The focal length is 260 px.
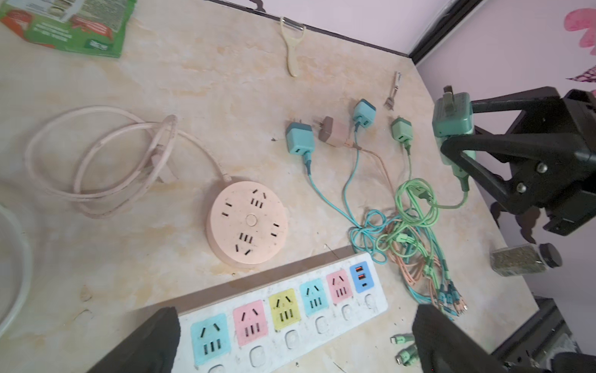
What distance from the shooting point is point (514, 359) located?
48.5 centimetres

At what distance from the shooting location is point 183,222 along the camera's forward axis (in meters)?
0.313

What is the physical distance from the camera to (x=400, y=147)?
0.591 metres

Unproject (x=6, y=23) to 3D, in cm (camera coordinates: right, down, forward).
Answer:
(-35.3, -18.4, 29.5)

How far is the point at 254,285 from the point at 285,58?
41.5 centimetres

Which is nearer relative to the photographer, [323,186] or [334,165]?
[323,186]

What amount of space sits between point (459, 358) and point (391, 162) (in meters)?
0.513

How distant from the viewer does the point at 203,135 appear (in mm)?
368

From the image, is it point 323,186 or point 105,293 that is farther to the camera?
point 323,186

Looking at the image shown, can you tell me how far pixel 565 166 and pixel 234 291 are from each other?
0.319 meters

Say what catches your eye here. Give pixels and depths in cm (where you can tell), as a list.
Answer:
- round pink socket (247,224): 32.0 cm
- coiled pink cord (82,171)
- white power strip (280,315): 29.8 cm

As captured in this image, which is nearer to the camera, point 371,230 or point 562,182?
point 562,182

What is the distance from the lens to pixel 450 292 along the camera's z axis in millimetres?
463

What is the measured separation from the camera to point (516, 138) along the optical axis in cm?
18.6

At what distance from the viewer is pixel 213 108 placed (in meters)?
0.394

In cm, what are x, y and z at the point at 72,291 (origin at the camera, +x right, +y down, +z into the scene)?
(-21.6, 9.3, 24.5)

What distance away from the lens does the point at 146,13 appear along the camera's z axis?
40.1 centimetres

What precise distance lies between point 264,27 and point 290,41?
0.060 meters
